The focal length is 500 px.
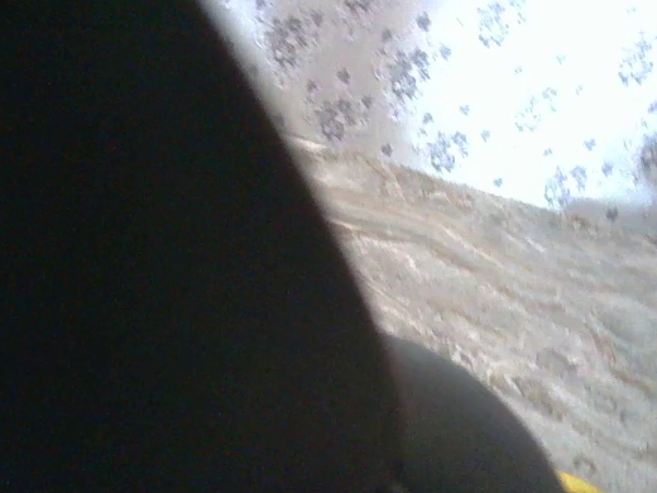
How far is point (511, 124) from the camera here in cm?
45.5

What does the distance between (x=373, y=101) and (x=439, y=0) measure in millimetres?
106

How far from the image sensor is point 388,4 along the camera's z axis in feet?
1.358

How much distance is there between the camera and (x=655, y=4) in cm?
36.7

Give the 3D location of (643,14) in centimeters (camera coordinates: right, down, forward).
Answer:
(23.7, -17.4, 37.3)

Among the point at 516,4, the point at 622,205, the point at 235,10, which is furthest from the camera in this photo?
the point at 622,205

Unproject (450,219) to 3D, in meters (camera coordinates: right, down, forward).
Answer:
(0.115, -0.026, 0.470)

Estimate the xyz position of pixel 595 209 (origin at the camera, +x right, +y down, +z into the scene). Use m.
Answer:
(0.265, -0.037, 0.491)

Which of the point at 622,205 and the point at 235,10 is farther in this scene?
the point at 622,205

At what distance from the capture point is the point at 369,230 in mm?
441

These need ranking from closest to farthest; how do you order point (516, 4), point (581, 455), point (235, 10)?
point (581, 455)
point (516, 4)
point (235, 10)

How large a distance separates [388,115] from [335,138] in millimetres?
62

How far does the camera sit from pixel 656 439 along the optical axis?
1.118 ft

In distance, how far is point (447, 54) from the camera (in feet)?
1.406

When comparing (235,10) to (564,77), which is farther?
(235,10)

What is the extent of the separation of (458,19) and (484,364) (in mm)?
277

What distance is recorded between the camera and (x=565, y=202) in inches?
19.48

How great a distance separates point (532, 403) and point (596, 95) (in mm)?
263

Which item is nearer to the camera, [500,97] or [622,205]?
[500,97]

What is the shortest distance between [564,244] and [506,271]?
3.17 inches

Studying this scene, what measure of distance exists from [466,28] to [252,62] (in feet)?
0.661

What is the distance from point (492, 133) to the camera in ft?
1.528

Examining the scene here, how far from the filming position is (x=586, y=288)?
1.420 ft
